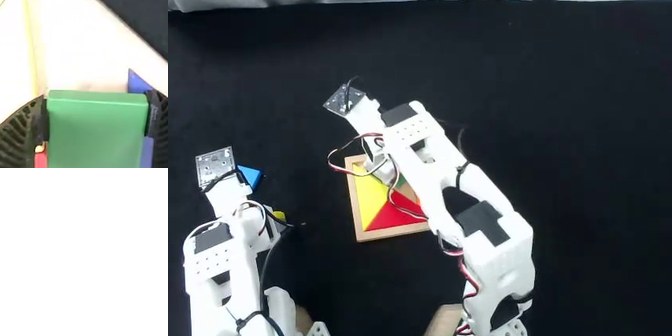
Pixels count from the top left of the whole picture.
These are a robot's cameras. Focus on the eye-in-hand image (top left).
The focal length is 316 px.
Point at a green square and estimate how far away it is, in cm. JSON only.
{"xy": [95, 141], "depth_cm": 12.6}
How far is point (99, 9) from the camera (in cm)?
12.3
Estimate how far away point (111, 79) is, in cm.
13.5
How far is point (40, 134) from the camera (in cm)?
11.6
